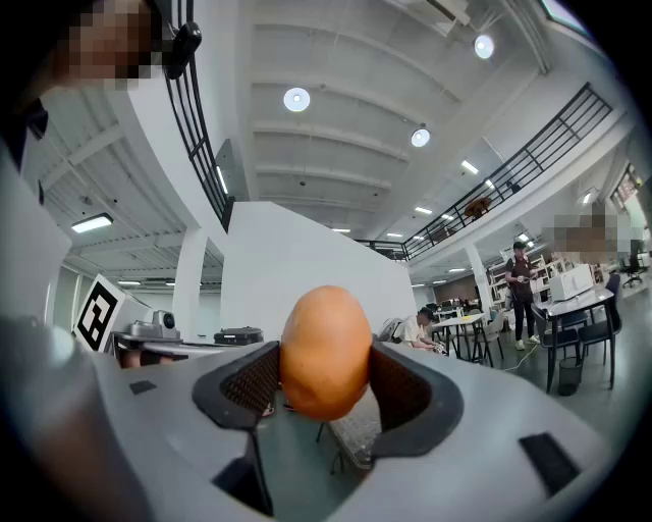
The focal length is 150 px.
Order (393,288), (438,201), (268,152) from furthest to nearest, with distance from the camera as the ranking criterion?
1. (438,201)
2. (268,152)
3. (393,288)

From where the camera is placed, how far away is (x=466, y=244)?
3.12m

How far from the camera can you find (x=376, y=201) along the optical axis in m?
6.17

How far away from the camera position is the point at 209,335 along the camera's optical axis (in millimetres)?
4132

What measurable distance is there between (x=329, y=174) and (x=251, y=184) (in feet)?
8.34

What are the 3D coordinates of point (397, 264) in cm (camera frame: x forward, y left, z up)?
(322.4, -157.8, 0.6)

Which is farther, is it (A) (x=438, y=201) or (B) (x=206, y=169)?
(A) (x=438, y=201)

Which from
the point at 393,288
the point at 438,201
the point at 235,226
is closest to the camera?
the point at 235,226

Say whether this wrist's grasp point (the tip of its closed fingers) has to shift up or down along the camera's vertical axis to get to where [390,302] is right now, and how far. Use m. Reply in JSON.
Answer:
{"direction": "down", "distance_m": 0.676}

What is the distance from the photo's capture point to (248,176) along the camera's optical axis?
3479 mm

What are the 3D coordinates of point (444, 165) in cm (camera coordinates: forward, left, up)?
(350.4, -357.9, 300.5)

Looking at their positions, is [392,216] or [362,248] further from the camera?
[392,216]

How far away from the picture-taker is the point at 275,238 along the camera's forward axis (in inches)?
101.49

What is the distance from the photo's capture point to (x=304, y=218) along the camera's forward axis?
9.481ft

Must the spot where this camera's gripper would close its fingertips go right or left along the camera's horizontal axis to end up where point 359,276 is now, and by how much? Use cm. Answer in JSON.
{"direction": "right", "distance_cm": 61.1}

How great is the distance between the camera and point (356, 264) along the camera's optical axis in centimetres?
287.5

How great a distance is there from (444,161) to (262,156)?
5.55m

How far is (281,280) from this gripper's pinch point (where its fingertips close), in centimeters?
235.8

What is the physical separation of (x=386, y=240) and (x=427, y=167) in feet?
14.33

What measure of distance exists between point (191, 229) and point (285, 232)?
149.7 cm

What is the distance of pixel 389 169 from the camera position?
4.91m

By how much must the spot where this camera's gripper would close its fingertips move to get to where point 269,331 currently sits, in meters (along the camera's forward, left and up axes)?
(1.934, 0.811, -0.910)

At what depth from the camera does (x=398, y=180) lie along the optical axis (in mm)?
5234

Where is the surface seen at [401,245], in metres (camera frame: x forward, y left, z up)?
(5.377, -2.810, 0.732)

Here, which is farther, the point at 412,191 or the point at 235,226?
the point at 412,191

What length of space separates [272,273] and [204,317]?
416.2 centimetres

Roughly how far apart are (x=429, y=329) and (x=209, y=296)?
6.26 meters
